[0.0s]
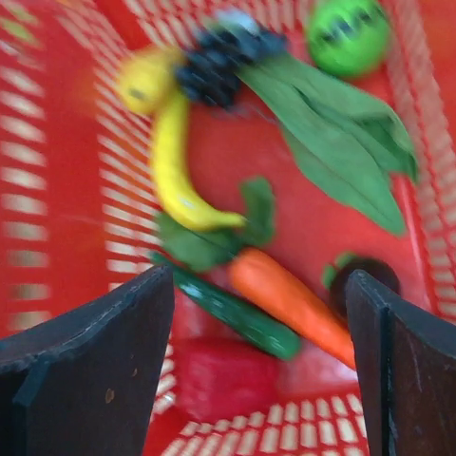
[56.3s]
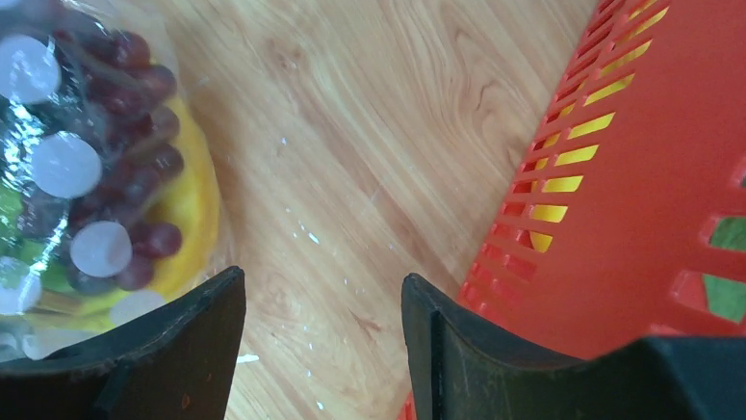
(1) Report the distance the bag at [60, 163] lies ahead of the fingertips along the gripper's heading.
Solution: About 4.8 cm
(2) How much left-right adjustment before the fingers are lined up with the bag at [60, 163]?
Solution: 11.0 cm left
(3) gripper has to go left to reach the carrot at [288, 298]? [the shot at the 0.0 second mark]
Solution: No
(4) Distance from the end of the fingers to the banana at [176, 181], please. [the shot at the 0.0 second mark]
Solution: About 26.4 cm
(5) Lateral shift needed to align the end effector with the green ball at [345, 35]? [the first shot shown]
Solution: 6.8 cm right
